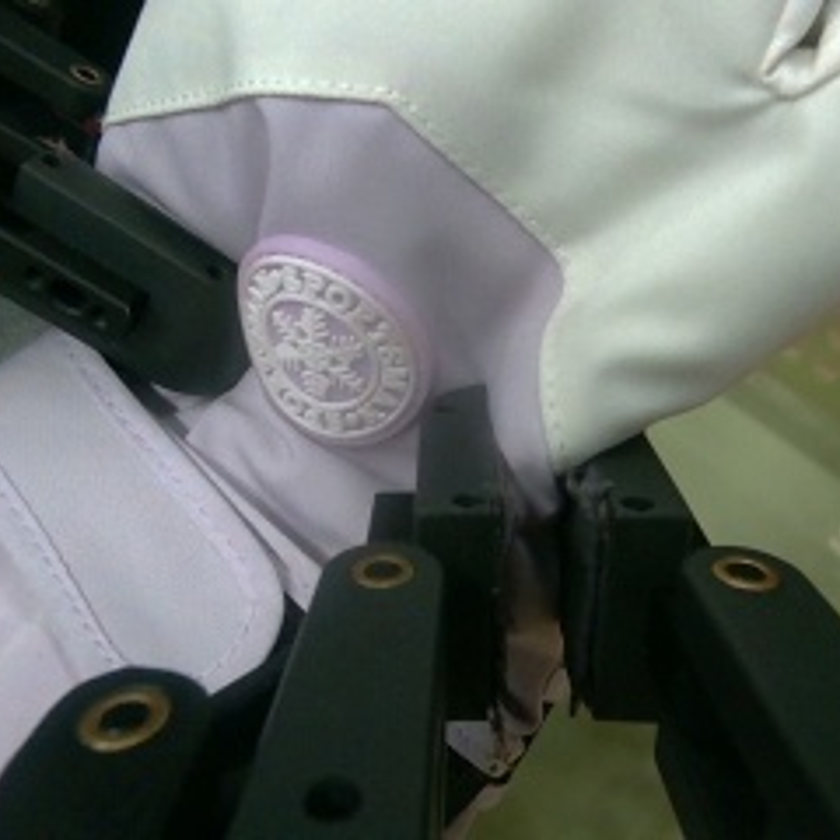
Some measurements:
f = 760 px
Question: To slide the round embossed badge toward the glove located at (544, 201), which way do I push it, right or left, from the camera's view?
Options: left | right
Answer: right

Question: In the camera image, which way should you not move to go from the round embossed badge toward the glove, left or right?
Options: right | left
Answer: left

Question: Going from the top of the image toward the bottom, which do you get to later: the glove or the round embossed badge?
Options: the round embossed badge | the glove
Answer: the round embossed badge

